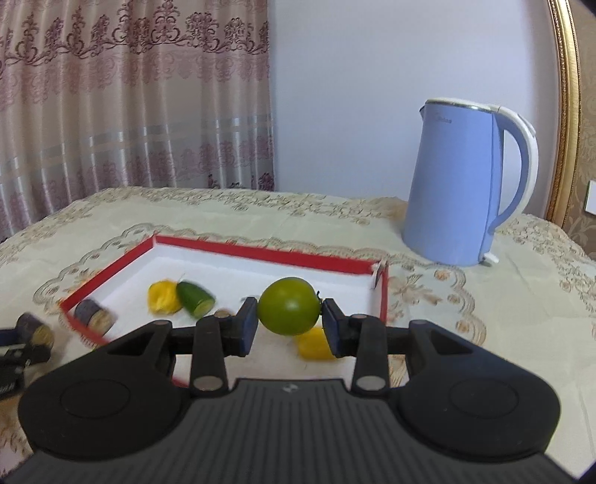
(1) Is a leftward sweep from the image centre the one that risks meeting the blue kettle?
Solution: no
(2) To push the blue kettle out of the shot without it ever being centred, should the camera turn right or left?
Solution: left
